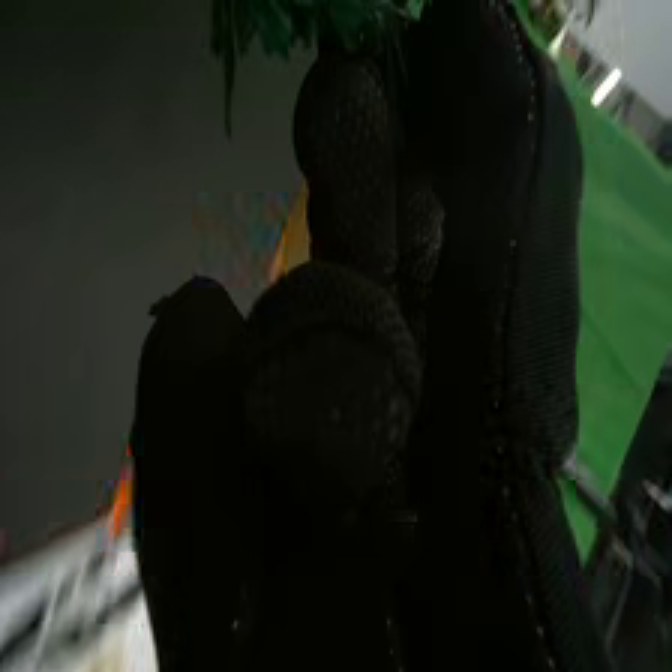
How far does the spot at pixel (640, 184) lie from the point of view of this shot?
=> Roughly 119.9 centimetres.
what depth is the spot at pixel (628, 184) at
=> That's 120.4 centimetres.
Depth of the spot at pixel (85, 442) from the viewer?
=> Estimated at 16.3 centimetres.
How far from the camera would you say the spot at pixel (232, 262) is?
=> Estimated at 24.0 centimetres.
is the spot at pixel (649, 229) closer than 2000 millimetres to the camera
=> Yes
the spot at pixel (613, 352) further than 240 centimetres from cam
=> No
